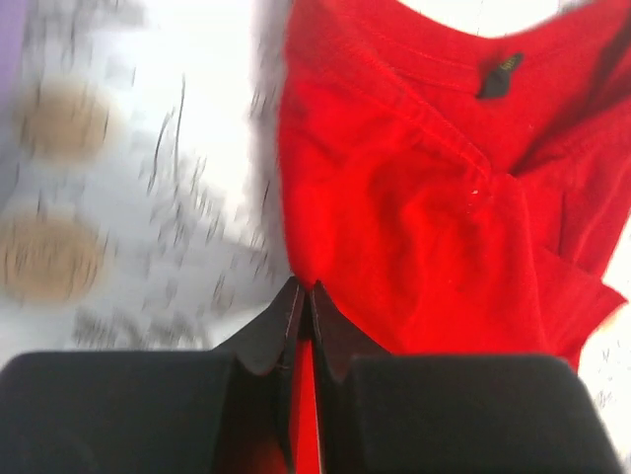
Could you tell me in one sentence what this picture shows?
A dark two-fingered gripper is at a piece of red clothing lying on a pale patterned surface.
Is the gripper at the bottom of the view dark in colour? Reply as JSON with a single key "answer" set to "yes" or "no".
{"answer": "yes"}
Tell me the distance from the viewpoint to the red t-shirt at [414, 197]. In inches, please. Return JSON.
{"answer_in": 6.2}
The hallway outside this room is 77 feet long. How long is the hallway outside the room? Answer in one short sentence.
The hallway is 77 feet long.
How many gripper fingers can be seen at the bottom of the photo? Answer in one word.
Two
